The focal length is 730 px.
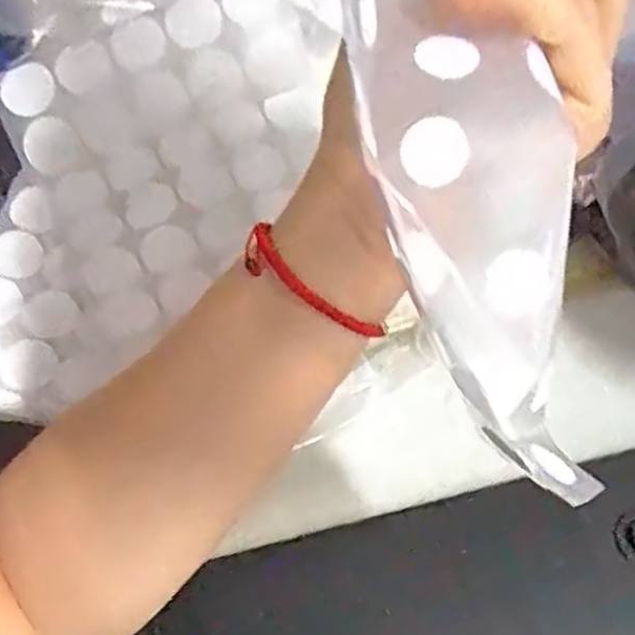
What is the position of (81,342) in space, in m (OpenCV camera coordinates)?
(-0.125, 0.015, 0.383)

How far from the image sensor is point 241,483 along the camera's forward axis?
0.31 m

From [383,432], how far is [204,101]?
0.21 m

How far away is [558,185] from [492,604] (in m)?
0.20

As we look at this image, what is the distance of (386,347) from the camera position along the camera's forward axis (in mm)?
403

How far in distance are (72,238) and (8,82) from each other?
0.09 m

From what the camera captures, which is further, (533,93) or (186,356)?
(186,356)

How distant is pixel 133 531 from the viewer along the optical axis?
0.997 ft

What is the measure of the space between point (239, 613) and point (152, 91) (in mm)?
282

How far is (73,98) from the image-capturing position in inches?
16.79

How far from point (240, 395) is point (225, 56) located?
0.22 m

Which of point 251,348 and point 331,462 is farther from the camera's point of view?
point 331,462

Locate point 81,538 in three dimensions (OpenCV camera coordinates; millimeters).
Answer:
(-104, 95, 299)

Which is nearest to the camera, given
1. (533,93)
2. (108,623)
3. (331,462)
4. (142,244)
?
(533,93)

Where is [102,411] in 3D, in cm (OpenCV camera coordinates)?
(-9.3, 4.1, 30.6)

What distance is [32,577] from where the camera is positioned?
0.969ft

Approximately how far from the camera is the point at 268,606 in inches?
13.04

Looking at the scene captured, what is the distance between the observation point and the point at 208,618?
12.90 inches

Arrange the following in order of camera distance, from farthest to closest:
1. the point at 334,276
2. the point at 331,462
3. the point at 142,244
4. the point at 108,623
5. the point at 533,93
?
1. the point at 142,244
2. the point at 331,462
3. the point at 108,623
4. the point at 334,276
5. the point at 533,93

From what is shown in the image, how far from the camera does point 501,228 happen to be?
23.2 cm

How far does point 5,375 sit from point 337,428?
17.0 centimetres

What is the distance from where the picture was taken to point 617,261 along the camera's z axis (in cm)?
42.6

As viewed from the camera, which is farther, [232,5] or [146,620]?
[232,5]
